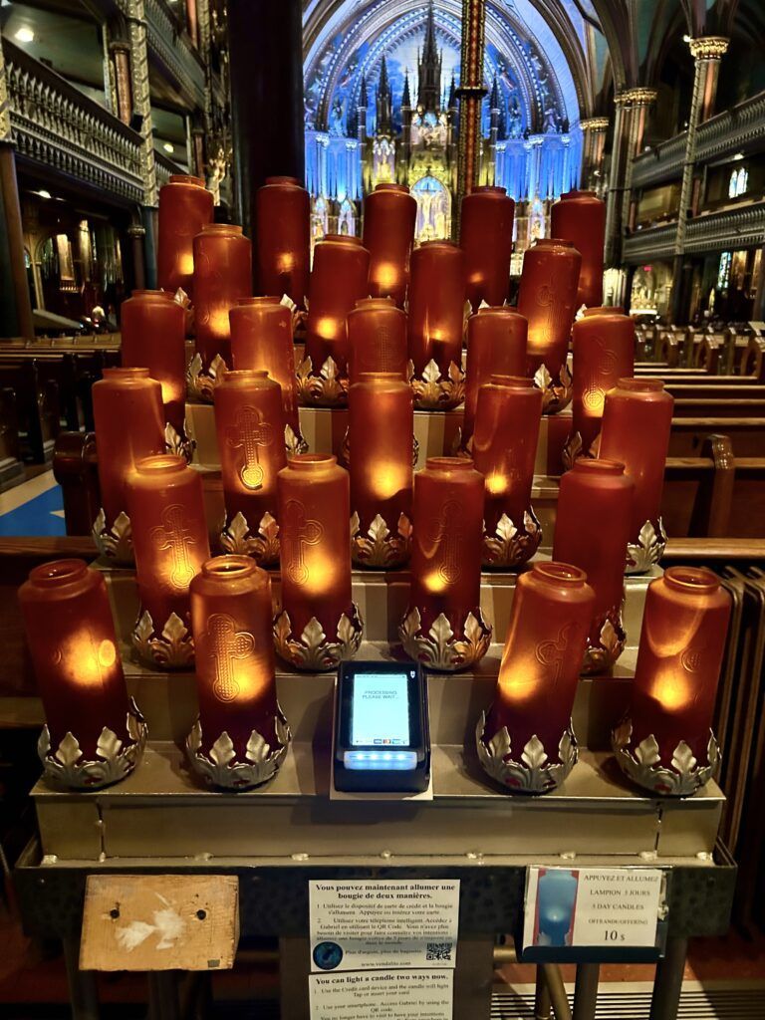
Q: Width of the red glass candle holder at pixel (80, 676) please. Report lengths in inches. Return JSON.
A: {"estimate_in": 3.0}
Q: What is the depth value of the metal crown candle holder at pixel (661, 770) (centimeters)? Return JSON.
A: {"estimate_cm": 82.6}
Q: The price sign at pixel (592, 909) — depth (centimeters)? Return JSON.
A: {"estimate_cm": 82.5}
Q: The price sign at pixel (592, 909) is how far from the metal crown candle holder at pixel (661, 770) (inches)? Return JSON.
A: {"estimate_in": 5.8}
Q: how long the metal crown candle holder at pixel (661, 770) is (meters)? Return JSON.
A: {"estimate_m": 0.100}
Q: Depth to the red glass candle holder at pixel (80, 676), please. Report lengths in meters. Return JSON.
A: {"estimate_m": 0.798}
